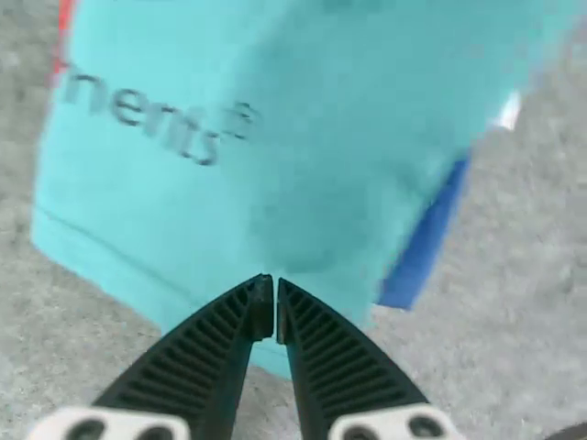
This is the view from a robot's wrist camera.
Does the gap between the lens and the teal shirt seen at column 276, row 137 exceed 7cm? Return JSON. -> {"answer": true}
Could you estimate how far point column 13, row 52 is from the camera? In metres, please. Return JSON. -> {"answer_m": 0.185}
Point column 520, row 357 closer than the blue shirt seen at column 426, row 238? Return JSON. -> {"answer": false}
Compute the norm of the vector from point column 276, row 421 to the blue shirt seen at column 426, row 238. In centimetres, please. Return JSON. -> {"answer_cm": 16.7}
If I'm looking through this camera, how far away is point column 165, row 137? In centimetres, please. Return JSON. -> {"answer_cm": 14.5}
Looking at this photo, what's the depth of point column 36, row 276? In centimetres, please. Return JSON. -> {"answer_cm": 22.5}
